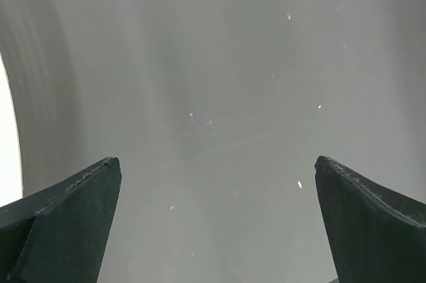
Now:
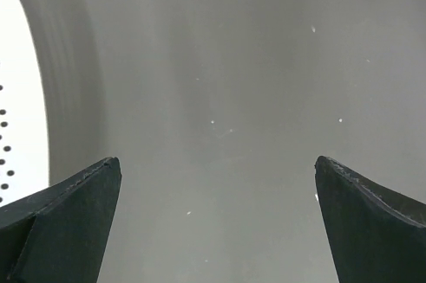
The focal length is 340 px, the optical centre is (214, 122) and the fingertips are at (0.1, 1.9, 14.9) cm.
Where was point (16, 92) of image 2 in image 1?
out of view
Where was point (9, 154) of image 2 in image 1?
out of view
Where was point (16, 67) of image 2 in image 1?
out of view
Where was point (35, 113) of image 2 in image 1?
[5, 115]
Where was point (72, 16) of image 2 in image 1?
[39, 14]
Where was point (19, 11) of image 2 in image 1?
out of view
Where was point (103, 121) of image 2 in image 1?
[78, 120]
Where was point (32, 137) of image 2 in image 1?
[3, 140]
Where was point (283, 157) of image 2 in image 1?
[264, 147]
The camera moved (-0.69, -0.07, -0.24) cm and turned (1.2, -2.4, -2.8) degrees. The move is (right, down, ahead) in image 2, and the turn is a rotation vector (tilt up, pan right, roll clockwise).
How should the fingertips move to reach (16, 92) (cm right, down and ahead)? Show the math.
In image 1: out of view, so can't triangulate
Depth: about 29.0 cm
Right of the camera = (x - centre x) * depth / focal length = (16 - 214) * 29.0 / 340 = -16.9 cm
Down from the camera = (y - centre y) * depth / focal length = (92 - 122) * 29.0 / 340 = -2.6 cm
From the fingertips = (right, down, depth) - fingertips = (-16.9, -2.6, 29.0) - (0.1, 1.9, 14.9) = (-17.0, -4.5, 14.1) cm
Between the fingers? no
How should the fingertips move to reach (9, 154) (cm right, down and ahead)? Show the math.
In image 1: out of view, so can't triangulate
Depth: about 28.6 cm
Right of the camera: about -17.4 cm
Down from the camera: about 2.7 cm
From the fingertips = (right, down, depth) - fingertips = (-17.4, 2.7, 28.6) - (0.1, 1.9, 14.9) = (-17.5, 0.8, 13.7) cm
Between the fingers? no
